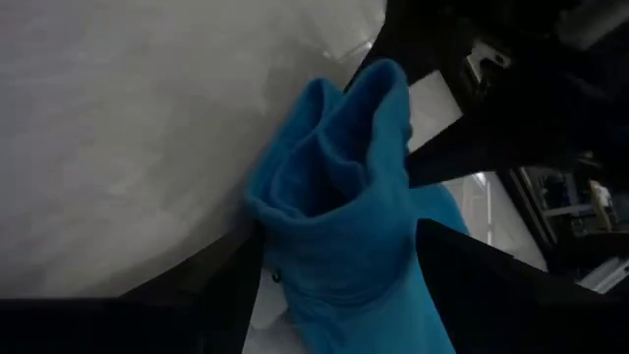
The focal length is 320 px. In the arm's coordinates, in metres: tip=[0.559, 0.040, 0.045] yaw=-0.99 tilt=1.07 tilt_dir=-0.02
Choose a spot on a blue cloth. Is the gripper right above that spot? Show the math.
Blue cloth: pixel (334, 197)
Spot straight below the gripper: (346, 235)
Error right in the picture: about 0.008 m, after correcting for the viewing angle (in raw pixels, the point is left of the landing spot)
Error up in the picture: about 0.021 m
Picture right, in the arm's axes = (cos(yaw), sin(yaw)) = (cos(-0.99), sin(-0.99)) = (0.549, -0.836)
Picture up, in the arm's axes = (-sin(yaw), cos(yaw)) = (0.836, 0.549)
Move = error right * picture right + error up * picture up = 0.008 * (0.549, -0.836) + 0.021 * (0.836, 0.549) = (0.022, 0.005) m
Target = tip + move = (0.559, 0.040) + (0.022, 0.005) = (0.581, 0.045) m
Length of the move = sqrt(0.022^2 + 0.005^2) = 0.023 m
Lined up (within 0.02 m)? 0.023 >= 0.02, so no
